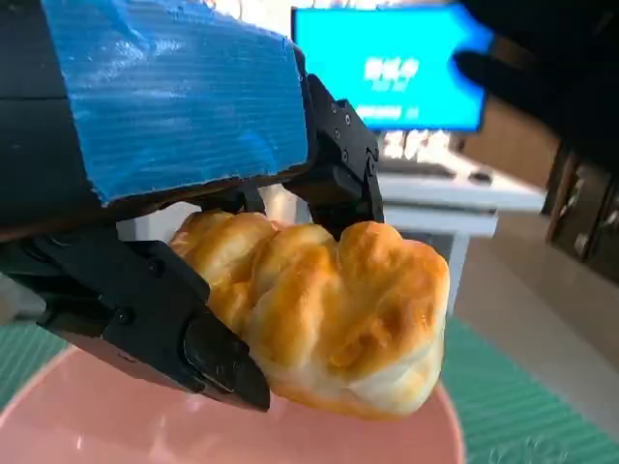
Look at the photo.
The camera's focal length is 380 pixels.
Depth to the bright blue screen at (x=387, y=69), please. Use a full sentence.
In this image, the depth of the bright blue screen at (x=387, y=69) is roughly 107 centimeters.
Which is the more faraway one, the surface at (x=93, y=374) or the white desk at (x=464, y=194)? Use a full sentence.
Of the surface at (x=93, y=374) and the white desk at (x=464, y=194), the more distant from the viewpoint is the white desk at (x=464, y=194).
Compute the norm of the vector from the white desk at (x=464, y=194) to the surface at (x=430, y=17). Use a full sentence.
The white desk at (x=464, y=194) and the surface at (x=430, y=17) sit about 51 centimeters from each other.
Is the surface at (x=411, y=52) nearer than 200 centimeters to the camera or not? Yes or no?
yes
